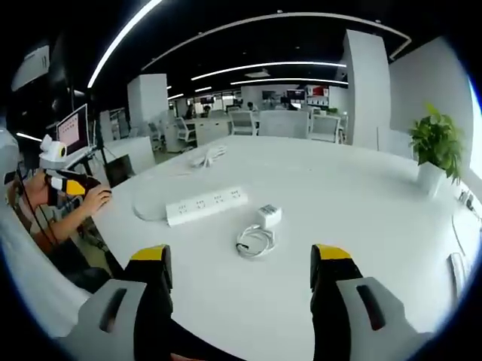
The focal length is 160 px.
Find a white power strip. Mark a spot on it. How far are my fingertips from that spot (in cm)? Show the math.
Where the fingertips would meet: pixel (254, 244), depth ~ 12.8 cm
White power strip: pixel (206, 204), depth ~ 36.4 cm
Ahead = object depth - fingertip depth = 36.4 - 12.8 = 23.6 cm
Right of the fingertips ~ -9.2 cm
Down from the fingertips ~ 0.3 cm
Total distance = sqrt(ahead**2 + right**2 + down**2) = sqrt(23.6**2 + (-9.2)**2 + 0.3**2) = 25.3 cm
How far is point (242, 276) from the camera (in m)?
0.22
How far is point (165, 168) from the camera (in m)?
0.69
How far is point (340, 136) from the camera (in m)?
2.08
